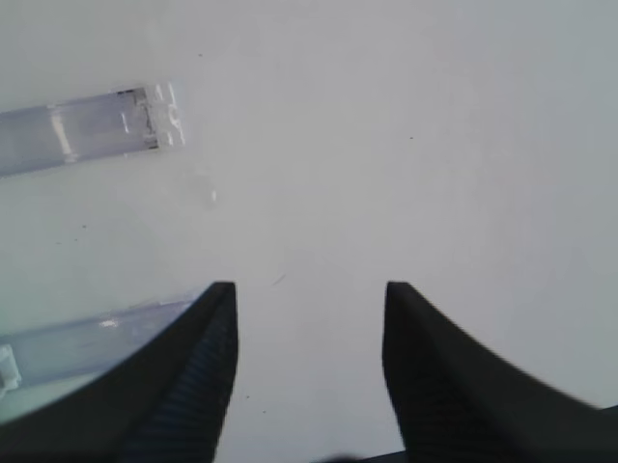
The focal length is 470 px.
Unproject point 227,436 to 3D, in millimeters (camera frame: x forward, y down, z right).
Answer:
(302, 140, -54)

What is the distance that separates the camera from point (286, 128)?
0.897ft

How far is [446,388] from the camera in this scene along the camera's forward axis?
0.07 m

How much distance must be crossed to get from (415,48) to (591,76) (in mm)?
108

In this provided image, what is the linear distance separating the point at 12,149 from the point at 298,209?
0.533 ft

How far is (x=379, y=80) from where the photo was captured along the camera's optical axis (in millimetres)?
273

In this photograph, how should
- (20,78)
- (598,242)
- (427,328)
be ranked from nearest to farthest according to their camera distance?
1. (427,328)
2. (20,78)
3. (598,242)

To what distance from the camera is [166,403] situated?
6.7cm

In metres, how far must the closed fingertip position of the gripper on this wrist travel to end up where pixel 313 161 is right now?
0.17

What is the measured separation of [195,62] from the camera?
263 mm

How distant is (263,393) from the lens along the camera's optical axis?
0.30 m

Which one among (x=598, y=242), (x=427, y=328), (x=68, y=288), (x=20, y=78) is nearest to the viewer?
(x=427, y=328)

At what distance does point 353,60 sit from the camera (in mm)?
270

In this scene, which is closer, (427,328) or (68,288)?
(427,328)

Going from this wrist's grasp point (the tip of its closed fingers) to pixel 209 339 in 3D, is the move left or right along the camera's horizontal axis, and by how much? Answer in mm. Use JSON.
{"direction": "left", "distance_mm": 20}

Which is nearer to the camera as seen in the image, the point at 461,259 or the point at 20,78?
the point at 20,78

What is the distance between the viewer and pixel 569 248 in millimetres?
301

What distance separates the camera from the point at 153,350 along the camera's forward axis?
0.08 m

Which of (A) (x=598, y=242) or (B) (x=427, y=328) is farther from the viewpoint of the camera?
(A) (x=598, y=242)

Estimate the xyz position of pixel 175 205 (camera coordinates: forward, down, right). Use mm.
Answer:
(276, -6, -80)

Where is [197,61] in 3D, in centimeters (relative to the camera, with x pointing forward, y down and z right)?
(26.3, -8.7, -6.3)

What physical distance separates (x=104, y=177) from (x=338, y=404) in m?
0.20

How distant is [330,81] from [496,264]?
154mm

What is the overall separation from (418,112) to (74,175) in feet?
0.66

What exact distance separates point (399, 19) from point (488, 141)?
3.48 inches

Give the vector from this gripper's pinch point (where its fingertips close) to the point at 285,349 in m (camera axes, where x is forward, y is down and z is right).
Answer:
(0.177, 0.050, -0.016)

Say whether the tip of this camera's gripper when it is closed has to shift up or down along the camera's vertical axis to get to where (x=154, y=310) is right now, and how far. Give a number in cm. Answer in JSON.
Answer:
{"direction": "down", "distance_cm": 2.3}
